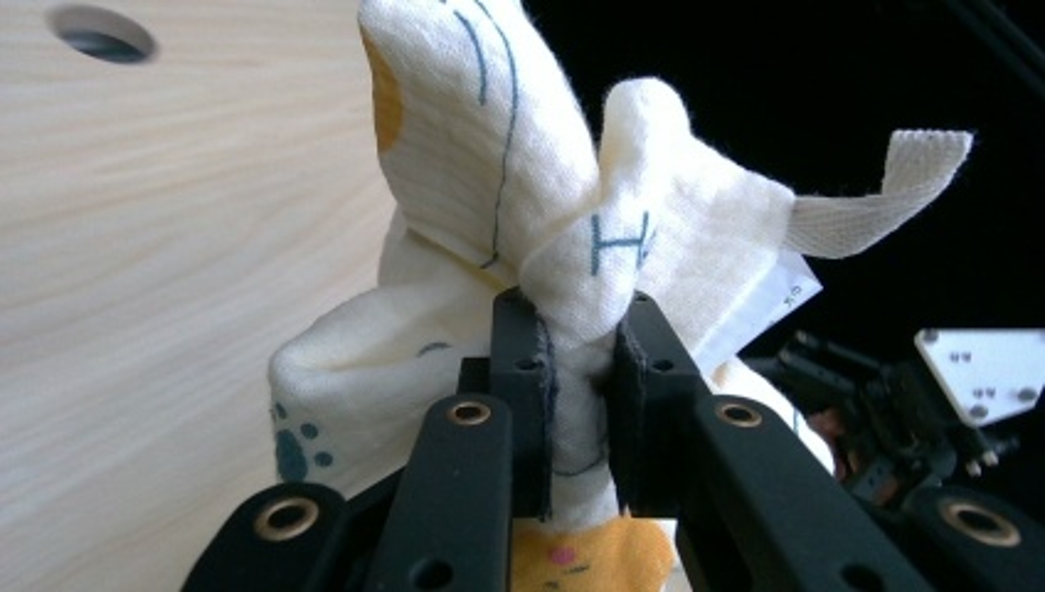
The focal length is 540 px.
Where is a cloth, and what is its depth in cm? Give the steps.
Pixel: (555, 215)
Endpoints: (548, 542), (663, 86)
Size in the image = sqrt((663 - 548)^2 + (542 - 86)^2) = 470 px
Actual size ≈ 8.5 cm
Distance from the camera = focal length * actual size / size in the image = 540 * 8.5 / 470 = 9.8 cm
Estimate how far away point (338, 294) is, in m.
0.304
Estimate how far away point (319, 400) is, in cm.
10.1
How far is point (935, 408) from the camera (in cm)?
29.8
